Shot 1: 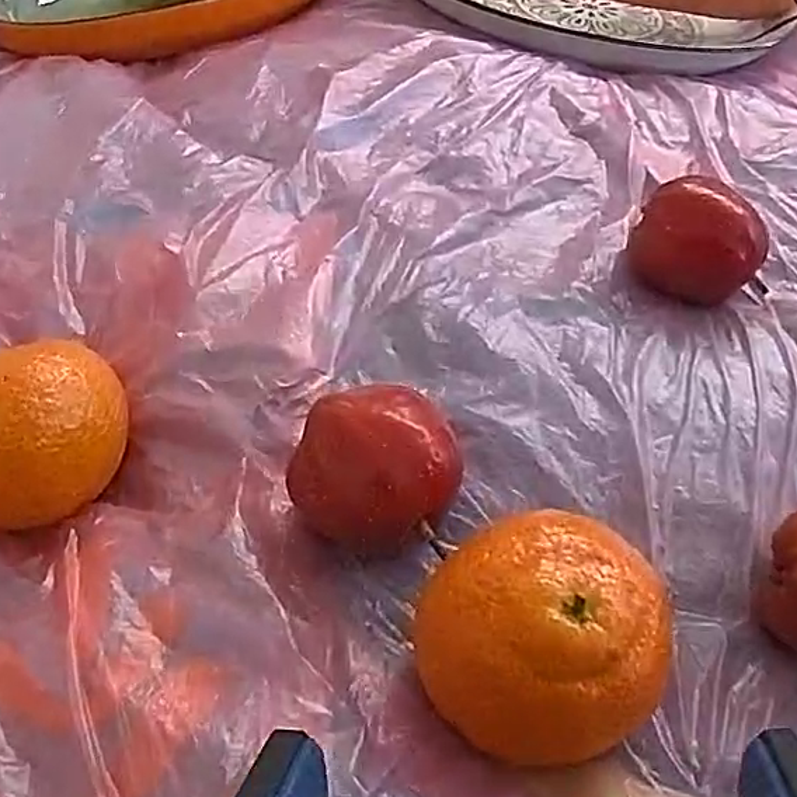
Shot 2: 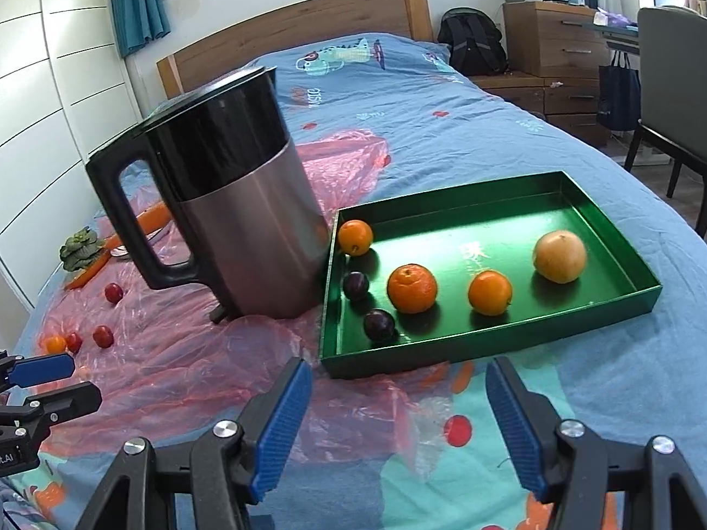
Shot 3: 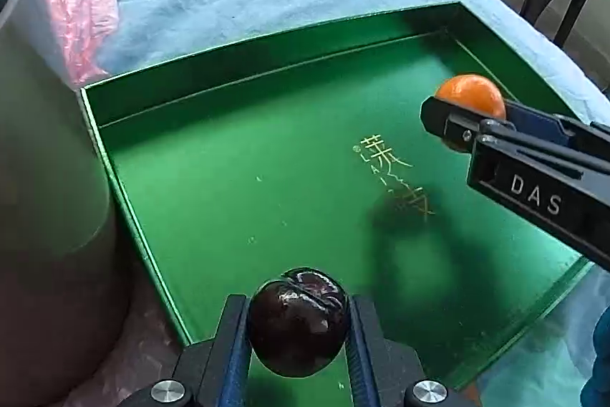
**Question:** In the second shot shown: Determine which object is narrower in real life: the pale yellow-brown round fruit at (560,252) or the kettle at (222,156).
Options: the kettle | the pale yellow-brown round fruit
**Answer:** the pale yellow-brown round fruit

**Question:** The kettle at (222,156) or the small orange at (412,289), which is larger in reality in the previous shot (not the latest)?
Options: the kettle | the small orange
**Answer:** the kettle

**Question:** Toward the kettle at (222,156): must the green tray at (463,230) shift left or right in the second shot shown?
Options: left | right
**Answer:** left

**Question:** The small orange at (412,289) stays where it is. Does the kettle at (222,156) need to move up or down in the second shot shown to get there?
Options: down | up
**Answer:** down

